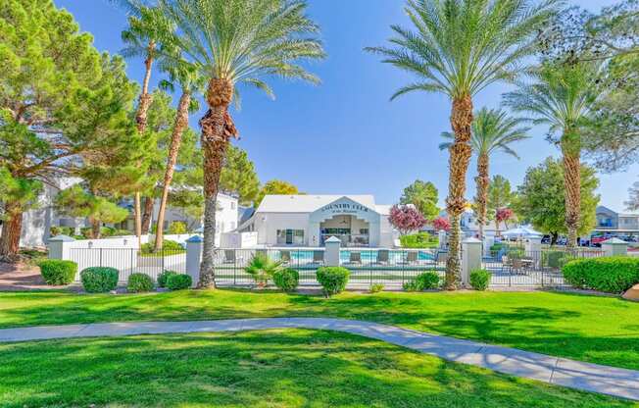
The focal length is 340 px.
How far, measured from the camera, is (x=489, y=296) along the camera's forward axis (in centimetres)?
1188

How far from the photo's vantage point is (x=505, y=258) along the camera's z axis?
2291 cm

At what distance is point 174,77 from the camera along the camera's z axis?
19.7m

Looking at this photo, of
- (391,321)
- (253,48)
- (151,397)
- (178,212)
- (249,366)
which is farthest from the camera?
(178,212)

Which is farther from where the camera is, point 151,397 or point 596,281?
point 596,281

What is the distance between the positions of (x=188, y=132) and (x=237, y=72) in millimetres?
18214

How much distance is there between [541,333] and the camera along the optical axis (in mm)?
7637

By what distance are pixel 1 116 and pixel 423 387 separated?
59.5 feet

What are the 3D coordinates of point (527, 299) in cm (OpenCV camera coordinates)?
(705, 323, 1143)

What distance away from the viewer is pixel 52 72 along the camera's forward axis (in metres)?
14.6

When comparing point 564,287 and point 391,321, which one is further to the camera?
point 564,287

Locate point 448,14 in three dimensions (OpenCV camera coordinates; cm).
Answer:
(452, -665, 1184)

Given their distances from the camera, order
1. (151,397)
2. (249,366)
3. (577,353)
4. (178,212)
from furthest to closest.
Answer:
(178,212)
(577,353)
(249,366)
(151,397)

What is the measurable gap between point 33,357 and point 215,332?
10.3 ft

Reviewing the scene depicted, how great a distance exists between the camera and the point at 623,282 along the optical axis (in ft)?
41.0

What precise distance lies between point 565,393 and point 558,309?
6359mm

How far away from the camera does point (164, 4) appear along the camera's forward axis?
39.3 ft

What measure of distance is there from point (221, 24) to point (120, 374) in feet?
35.4

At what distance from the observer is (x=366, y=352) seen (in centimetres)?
631

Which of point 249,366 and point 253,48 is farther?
point 253,48

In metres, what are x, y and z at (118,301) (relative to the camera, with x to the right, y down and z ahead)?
(-6.43, 3.11, 10.77)

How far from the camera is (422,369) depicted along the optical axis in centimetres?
557

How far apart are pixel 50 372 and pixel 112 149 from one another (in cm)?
1331
